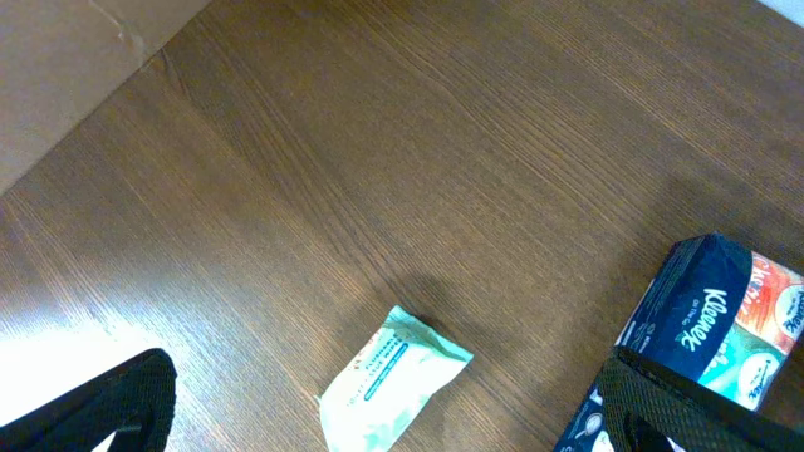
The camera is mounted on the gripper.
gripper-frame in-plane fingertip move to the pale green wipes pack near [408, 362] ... Right: 0.005m, down: 0.140m.
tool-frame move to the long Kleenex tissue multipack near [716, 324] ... Right: 0.201m, down: 0.097m, forward: 0.134m.
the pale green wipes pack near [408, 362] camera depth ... 0.287m.
